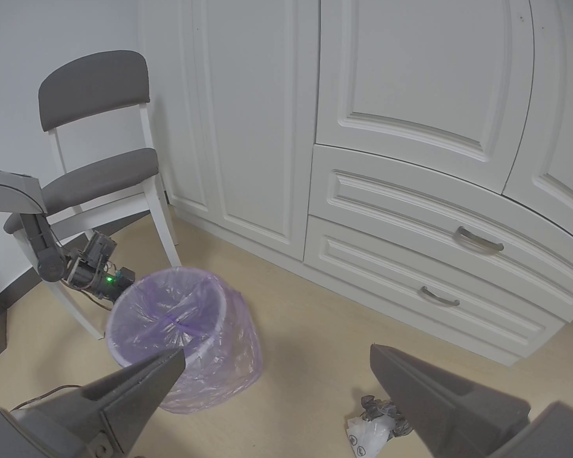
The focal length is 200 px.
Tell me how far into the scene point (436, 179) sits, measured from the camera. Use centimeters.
33.7
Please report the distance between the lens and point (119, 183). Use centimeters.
31.2
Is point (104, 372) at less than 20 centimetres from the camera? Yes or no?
No
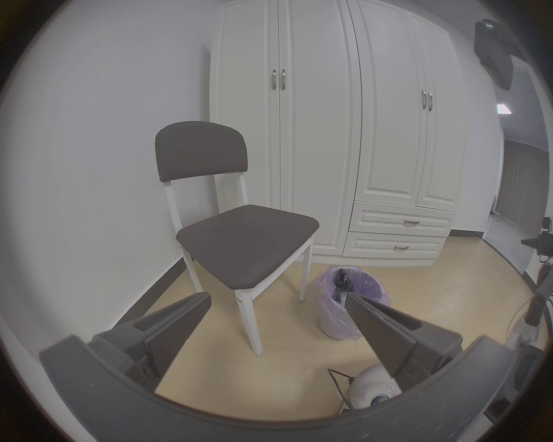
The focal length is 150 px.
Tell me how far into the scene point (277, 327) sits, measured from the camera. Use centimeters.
56.2
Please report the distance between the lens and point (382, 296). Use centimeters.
41.2
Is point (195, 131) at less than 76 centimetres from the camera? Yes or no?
Yes
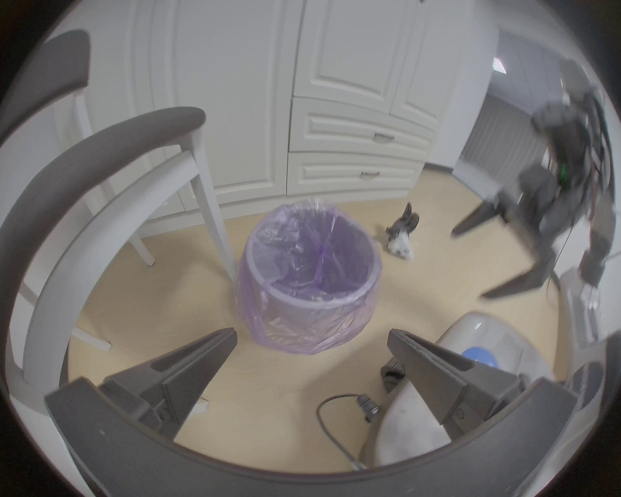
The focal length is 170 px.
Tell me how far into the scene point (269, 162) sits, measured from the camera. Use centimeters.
53.6
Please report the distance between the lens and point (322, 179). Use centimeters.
67.1
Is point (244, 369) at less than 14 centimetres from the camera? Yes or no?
No
